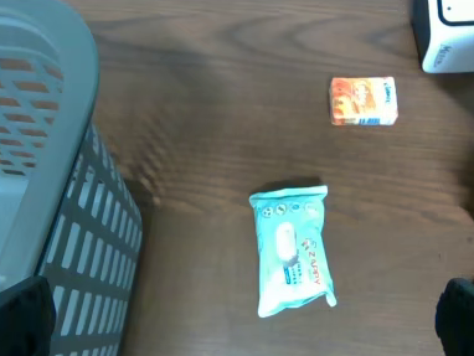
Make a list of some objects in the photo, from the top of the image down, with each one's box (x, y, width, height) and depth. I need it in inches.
1. orange and white packet: [329, 77, 69, 48]; 18.7 in
2. light blue snack packet: [249, 186, 87, 132]; 16.3 in

